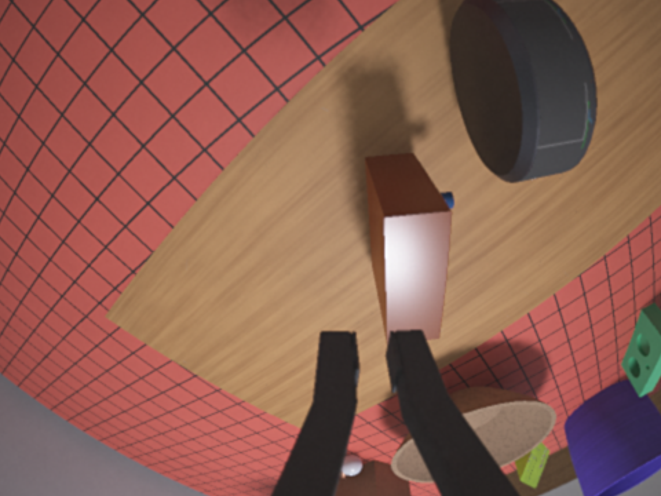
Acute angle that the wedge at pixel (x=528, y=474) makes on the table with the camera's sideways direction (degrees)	48°
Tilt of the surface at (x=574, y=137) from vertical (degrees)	74°
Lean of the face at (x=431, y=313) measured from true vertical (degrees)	90°
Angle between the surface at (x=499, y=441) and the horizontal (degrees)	47°
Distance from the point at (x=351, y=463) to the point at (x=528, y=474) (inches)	10 in
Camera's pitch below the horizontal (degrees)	56°
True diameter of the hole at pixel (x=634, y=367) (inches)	1 in
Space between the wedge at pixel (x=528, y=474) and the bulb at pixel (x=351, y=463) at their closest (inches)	9 in
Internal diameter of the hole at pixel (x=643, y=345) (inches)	1 in
